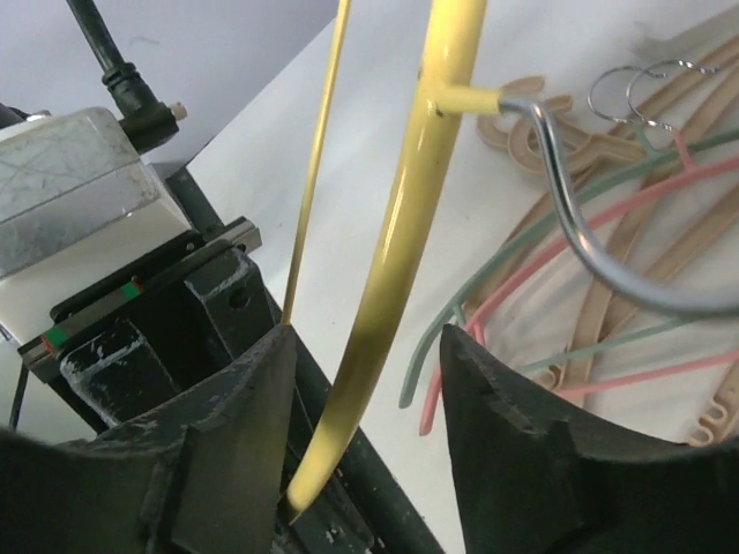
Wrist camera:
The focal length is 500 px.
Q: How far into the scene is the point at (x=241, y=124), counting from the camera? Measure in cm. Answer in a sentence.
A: From the lens, the point at (x=241, y=124) is about 64.7 cm away.
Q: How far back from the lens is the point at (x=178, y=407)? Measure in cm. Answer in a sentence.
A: Seen from the camera, the point at (x=178, y=407) lies at a depth of 8.6 cm.
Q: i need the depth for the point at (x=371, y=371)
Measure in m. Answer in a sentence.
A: The point at (x=371, y=371) lies at roughly 0.127 m from the camera.
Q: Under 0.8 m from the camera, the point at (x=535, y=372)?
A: yep
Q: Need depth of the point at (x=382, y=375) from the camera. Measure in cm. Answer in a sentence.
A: The point at (x=382, y=375) is at a depth of 37.6 cm.
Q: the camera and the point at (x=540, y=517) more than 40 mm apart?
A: yep
